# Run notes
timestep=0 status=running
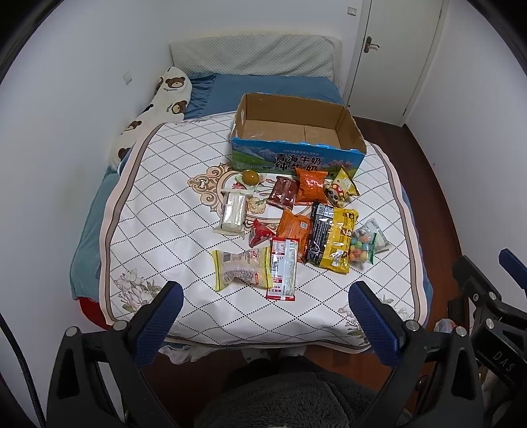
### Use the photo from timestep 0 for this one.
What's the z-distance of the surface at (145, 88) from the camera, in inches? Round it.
Roughly 42 inches.

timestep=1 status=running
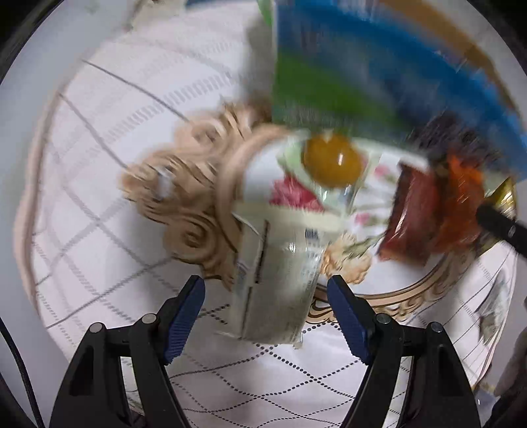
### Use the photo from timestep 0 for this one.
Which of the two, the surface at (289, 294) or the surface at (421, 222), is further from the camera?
The surface at (421, 222), by depth.

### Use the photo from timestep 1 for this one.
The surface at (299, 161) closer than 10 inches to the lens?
Yes.

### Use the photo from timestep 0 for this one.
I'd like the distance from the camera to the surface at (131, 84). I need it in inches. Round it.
It's about 36 inches away.

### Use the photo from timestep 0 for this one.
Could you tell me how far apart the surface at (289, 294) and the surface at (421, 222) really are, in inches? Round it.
Best guess: 60 inches.

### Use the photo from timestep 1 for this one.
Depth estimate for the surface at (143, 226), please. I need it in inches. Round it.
Close to 5 inches.

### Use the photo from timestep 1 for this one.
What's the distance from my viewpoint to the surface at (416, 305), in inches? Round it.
Approximately 5 inches.

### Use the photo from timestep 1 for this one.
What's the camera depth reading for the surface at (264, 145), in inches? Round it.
Close to 5 inches.

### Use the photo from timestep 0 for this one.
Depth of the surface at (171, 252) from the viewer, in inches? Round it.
15 inches, roughly.

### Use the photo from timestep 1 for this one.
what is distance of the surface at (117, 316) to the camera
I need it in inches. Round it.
Close to 5 inches.

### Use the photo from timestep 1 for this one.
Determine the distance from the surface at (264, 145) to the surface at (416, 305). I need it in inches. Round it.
8 inches or so.

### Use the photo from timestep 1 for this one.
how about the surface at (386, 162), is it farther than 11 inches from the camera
No.

